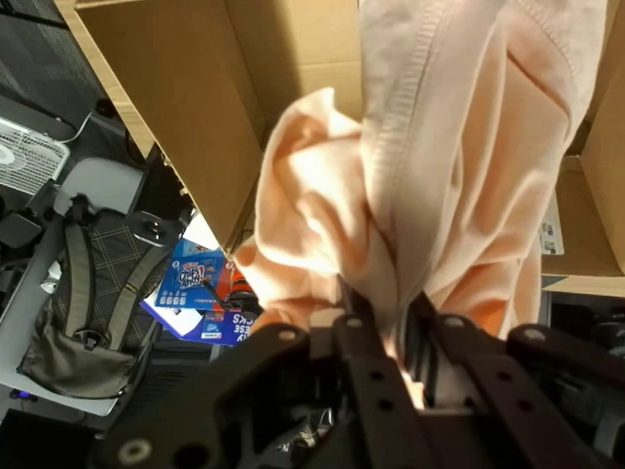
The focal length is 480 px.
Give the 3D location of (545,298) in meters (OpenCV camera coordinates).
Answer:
(0.493, 0.135, 1.038)

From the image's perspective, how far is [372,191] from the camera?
154 mm

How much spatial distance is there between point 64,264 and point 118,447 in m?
1.530

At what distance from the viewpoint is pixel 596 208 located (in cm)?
56.0

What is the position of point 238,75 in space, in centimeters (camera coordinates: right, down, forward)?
(-10.2, -21.9, 65.6)

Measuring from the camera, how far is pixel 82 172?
1319 mm

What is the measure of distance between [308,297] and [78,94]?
193.9 cm

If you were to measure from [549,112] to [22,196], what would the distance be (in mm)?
2729

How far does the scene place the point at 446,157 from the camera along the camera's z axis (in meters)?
0.147

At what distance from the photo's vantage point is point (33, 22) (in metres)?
1.541

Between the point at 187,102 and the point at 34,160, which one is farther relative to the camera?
the point at 34,160

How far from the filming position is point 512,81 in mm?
164

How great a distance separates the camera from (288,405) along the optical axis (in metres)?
0.121

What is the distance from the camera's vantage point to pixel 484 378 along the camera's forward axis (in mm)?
98

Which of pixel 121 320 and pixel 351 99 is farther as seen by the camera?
pixel 121 320

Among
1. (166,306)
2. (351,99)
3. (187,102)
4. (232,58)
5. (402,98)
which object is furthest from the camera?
(166,306)

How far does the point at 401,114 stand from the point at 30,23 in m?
1.820

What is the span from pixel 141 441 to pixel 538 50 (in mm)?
163

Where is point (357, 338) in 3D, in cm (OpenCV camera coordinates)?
(1.1, 2.6, 12.1)

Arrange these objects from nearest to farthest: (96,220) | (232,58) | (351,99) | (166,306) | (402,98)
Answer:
(402,98)
(232,58)
(351,99)
(166,306)
(96,220)

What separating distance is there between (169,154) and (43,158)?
1.825 metres

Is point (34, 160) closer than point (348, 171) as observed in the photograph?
No

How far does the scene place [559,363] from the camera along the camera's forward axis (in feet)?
0.370
